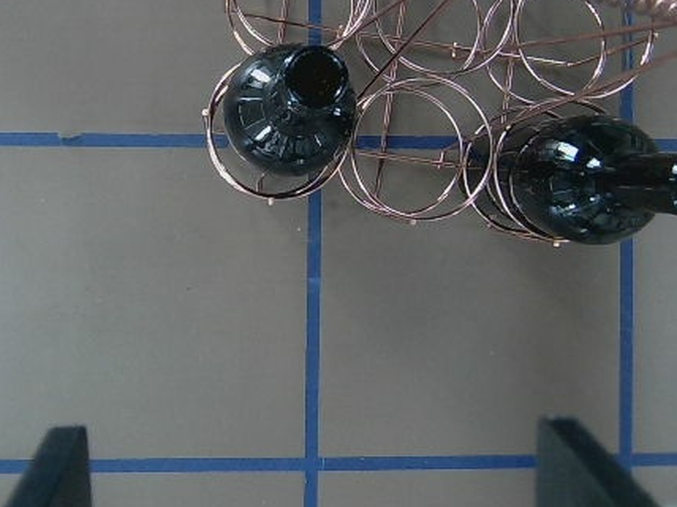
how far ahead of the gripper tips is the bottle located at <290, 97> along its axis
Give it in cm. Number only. 13.8
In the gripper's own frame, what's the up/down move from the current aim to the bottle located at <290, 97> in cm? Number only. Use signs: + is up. 7.4
